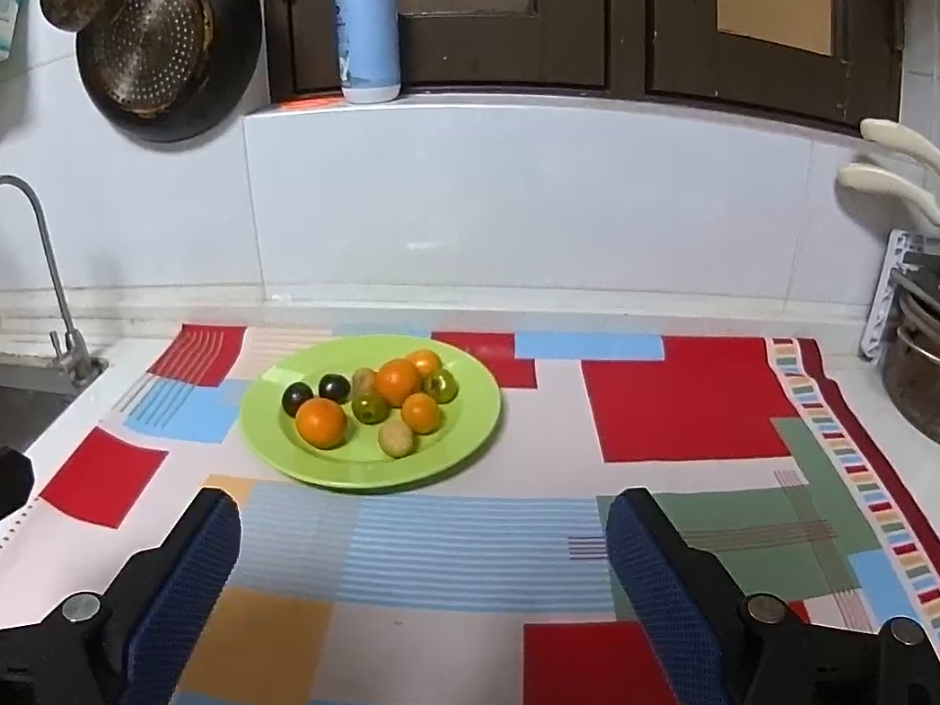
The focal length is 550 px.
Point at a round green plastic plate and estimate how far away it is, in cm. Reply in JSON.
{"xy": [469, 433], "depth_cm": 42.1}
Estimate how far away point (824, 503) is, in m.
0.334
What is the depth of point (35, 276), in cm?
62.2
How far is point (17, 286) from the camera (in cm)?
63.4
